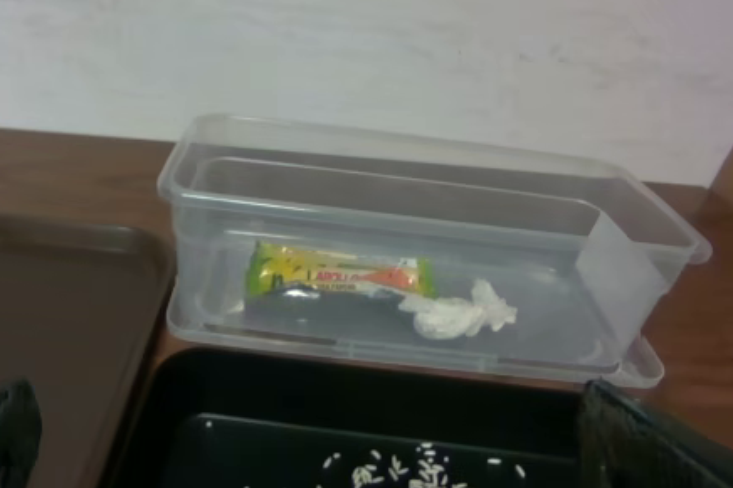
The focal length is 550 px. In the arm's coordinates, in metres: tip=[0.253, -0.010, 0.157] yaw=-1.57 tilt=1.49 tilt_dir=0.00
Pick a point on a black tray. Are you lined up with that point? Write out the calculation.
Black tray: pixel (291, 409)
Spot straight below the gripper: below the picture
Offset right in the picture ≈ 0.004 m
Offset up in the picture ≈ 0.143 m
Picture right, in the arm's axes = (cos(yaw), sin(yaw)) = (cos(-1.57), sin(-1.57)) = (0.001, -1.000)
Picture up, in the arm's axes = (-sin(yaw), cos(yaw)) = (1.000, 0.001)
Move = offset right × picture right + offset up × picture up = 0.004 × (0.001, -1.000) + 0.143 × (1.000, 0.001) = (0.143, -0.004) m
Goal = tip + move = (0.253, -0.010) + (0.143, -0.004) = (0.396, -0.014) m
Length of the move = √(0.143² + (-0.004)²) = 0.143 m
Lined up (within 0.02 m)? 0.143 ≥ 0.02, so no
